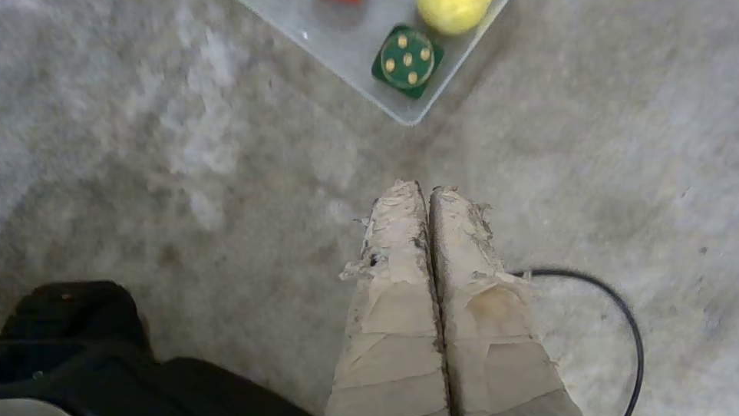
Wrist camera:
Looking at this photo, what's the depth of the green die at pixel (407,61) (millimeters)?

419 millimeters.

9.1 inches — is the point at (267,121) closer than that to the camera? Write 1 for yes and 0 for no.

0

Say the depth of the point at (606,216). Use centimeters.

47.9 centimeters.

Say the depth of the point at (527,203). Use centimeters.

48.2 centimeters.

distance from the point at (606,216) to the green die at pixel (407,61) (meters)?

0.248 meters.

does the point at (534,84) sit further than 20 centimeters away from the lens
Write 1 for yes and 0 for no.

1

